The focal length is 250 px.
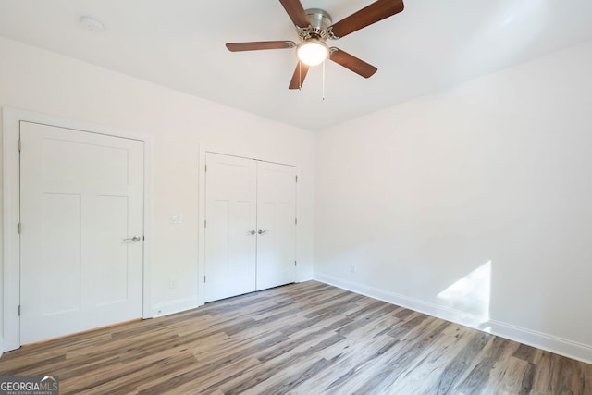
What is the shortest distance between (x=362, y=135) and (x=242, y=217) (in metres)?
2.24

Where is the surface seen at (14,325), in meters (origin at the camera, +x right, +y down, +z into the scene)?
(-2.51, 1.14, 2.23)

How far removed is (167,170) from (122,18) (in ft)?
5.09

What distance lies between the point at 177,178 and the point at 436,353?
3.33 m

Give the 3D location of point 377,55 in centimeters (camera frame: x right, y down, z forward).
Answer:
(77, -134, 235)

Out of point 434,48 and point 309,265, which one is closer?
point 434,48

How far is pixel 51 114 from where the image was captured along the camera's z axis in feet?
7.84

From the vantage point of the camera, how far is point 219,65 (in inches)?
101

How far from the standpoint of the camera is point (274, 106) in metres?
3.56

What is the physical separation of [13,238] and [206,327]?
1.93m

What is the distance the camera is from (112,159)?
106 inches

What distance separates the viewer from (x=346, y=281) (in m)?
4.05

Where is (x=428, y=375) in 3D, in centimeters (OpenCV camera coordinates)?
(107, 143, 201)

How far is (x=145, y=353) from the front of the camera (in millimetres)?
2217

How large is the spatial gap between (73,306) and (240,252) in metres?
1.86

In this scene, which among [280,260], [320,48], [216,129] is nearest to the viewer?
[320,48]

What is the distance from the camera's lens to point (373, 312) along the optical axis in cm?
318

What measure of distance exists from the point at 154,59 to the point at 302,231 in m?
3.22

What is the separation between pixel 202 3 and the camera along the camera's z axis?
1.80 m

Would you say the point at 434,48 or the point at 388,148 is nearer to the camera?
the point at 434,48

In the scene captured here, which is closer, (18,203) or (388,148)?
(18,203)

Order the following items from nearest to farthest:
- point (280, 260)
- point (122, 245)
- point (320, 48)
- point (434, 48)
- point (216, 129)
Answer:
point (320, 48), point (434, 48), point (122, 245), point (216, 129), point (280, 260)

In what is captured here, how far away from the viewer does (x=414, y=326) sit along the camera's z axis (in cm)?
282
